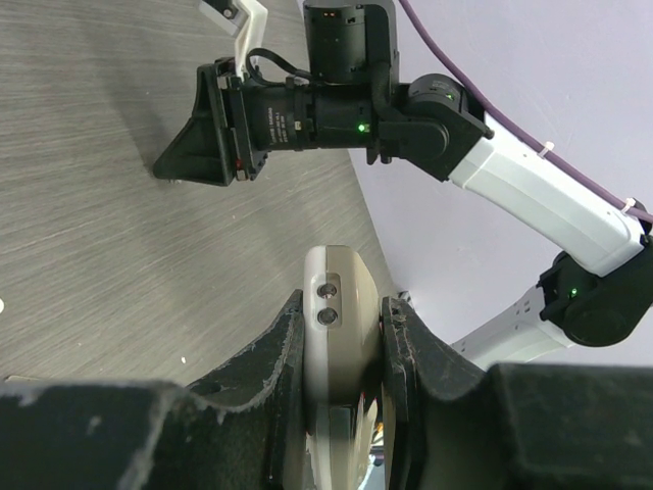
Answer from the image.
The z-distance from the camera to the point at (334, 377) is 10.8 centimeters.
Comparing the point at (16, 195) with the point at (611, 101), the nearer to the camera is the point at (16, 195).
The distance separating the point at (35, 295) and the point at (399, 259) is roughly 67.9 centimeters.
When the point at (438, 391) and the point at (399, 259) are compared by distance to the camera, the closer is the point at (438, 391).
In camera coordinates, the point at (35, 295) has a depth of 32.2 centimeters.
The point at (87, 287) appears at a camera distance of 35.4 centimeters.
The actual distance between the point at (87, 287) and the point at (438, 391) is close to 35.4 centimeters.
